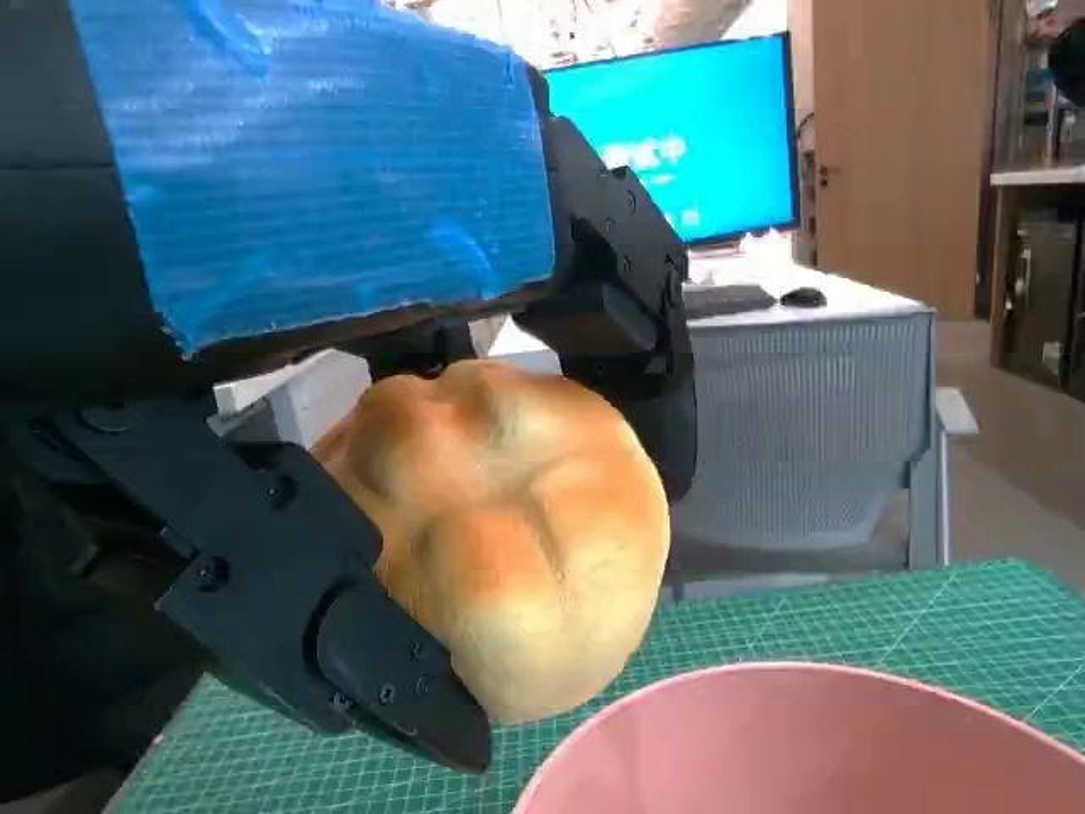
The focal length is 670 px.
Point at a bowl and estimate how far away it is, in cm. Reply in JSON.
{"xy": [743, 738], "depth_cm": 25.4}
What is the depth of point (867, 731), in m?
0.244
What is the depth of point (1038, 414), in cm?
261.3
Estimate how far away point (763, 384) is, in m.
0.951
